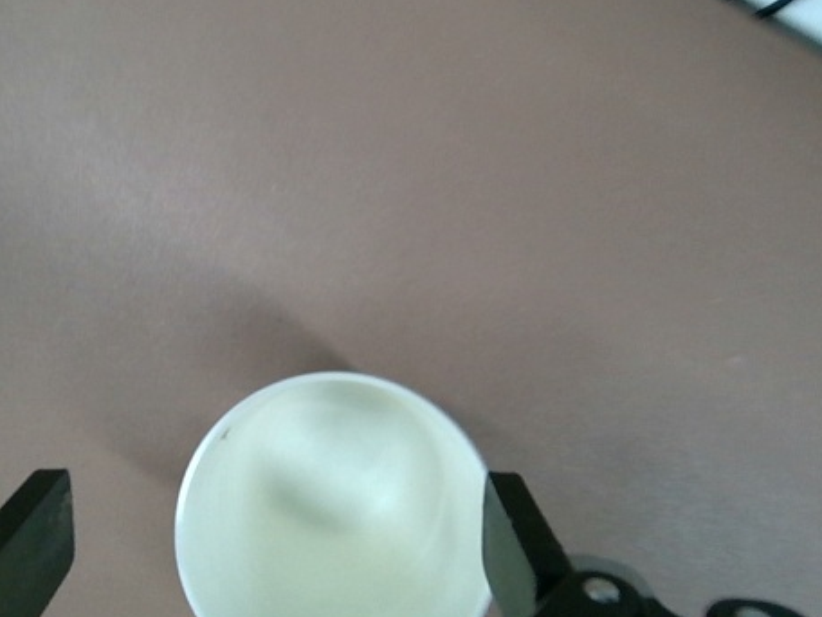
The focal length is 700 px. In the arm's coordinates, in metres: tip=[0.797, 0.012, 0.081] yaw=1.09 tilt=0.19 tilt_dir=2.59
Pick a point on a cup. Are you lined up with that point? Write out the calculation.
Cup: pixel (328, 513)
Spot straight below the gripper: (289, 449)
Error right in the picture ~ 0.013 m
Error up in the picture ~ -0.021 m
Picture right, in the arm's axes = (cos(yaw), sin(yaw)) = (cos(1.09), sin(1.09)) = (0.462, 0.887)
Picture up, in the arm's axes = (-sin(yaw), cos(yaw)) = (-0.887, 0.462)
Move = error right * picture right + error up * picture up = 0.013 * (0.462, 0.887) + (-0.021) * (-0.887, 0.462) = (0.025, 0.002) m
New position = tip + move = (0.797, 0.012) + (0.025, 0.002) = (0.822, 0.014) m
Distance to move = sqrt(0.025**2 + 0.002**2) = 0.025 m
Lined up (within 0.02 m)? 0.025 >= 0.02, so no
